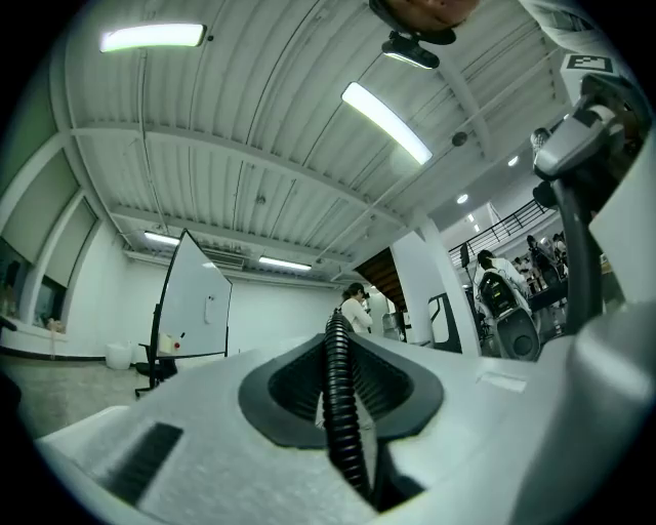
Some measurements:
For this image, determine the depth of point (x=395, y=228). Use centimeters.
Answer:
294.3
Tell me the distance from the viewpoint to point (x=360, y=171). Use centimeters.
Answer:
195.4
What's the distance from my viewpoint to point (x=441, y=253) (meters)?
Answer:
2.128
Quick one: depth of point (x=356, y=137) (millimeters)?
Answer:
1531
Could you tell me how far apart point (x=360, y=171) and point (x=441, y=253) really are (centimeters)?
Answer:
173.1
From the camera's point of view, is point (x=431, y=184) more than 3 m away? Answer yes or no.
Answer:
no
